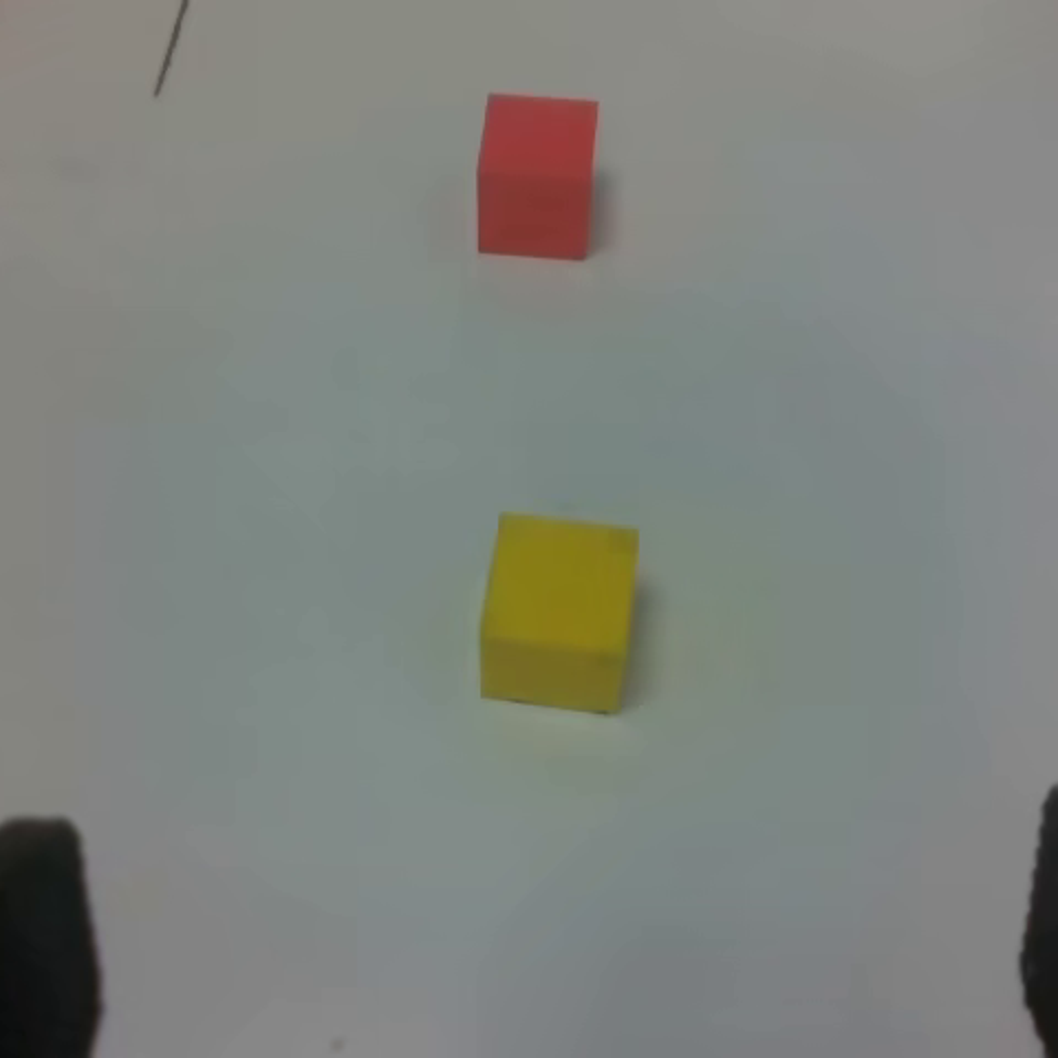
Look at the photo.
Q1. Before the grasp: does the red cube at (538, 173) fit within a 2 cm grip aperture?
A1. Nope

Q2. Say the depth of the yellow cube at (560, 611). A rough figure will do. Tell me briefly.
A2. Depth: 36 cm.

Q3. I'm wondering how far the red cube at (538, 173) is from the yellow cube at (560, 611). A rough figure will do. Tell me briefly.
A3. Around 18 cm, point to point.

